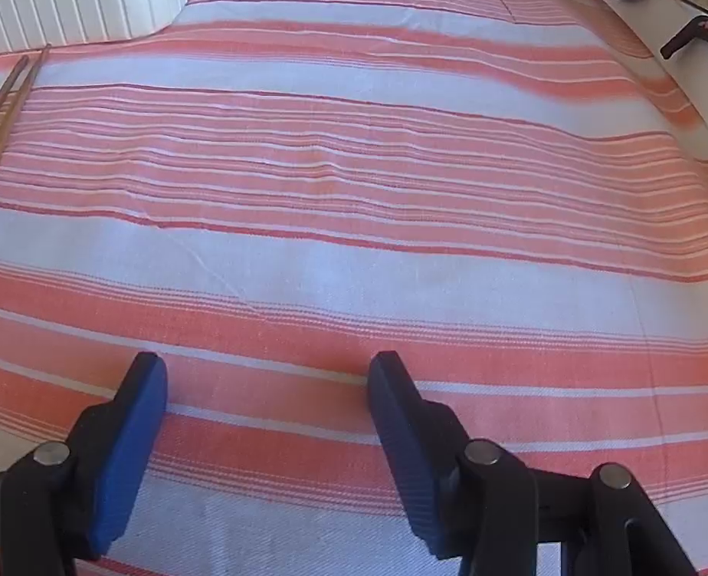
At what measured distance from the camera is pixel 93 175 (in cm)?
16.1

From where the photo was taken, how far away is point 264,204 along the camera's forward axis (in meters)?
0.160

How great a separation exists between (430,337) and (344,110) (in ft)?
0.362

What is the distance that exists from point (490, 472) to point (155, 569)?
0.080m

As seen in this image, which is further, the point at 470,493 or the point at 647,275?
the point at 647,275

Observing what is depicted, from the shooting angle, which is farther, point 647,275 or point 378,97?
point 378,97

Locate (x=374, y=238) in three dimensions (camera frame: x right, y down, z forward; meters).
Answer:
(0.007, -0.016, 0.155)

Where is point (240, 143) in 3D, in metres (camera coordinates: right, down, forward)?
(-0.044, -0.057, 0.177)

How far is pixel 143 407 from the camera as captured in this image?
0.092 m

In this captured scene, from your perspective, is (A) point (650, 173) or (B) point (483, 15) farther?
(B) point (483, 15)

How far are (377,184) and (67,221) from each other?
0.379 ft

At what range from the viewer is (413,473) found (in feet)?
0.270

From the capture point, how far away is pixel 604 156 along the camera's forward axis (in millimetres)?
193

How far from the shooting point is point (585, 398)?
0.129 metres

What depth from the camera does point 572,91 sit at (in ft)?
0.721

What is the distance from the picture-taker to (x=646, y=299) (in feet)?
0.494

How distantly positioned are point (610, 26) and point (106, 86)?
1.172ft

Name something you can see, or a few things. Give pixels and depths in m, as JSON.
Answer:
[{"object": "striped tablecloth", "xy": [427, 182], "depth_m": 0.173}]
